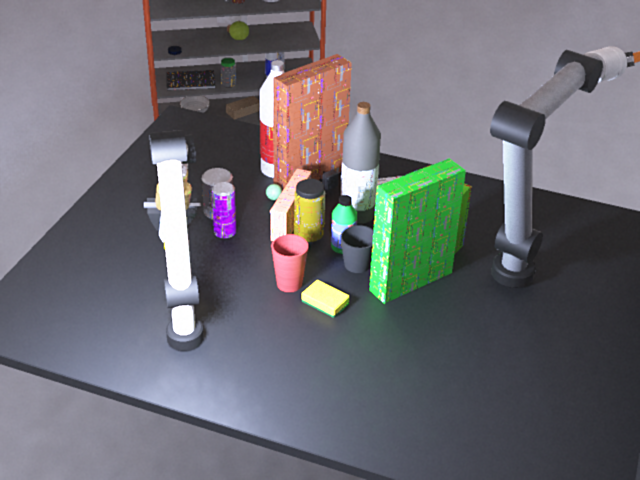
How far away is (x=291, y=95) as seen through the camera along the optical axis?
2.413 m

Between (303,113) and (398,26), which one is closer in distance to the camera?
(303,113)

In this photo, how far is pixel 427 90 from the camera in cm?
446.2

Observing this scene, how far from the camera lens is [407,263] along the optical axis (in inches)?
88.40

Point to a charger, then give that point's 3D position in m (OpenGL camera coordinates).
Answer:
(330, 179), at (0.027, 0.154, -2.590)

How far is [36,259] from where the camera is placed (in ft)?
7.771

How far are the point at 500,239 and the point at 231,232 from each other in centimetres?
63.6

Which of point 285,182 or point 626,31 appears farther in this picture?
point 626,31

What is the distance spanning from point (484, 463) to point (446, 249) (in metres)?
0.549

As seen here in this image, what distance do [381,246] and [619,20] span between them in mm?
3334

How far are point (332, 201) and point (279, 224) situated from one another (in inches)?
8.65

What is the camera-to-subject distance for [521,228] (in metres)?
2.218

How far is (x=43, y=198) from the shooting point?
12.385 feet

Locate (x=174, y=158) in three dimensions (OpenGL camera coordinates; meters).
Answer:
(-0.275, 0.154, -1.922)

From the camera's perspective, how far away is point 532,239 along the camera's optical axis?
225.4 centimetres

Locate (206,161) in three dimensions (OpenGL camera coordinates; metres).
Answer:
(-0.301, 0.208, -2.701)

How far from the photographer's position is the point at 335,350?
215.8 cm

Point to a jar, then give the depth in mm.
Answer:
(309,209), 2375 mm
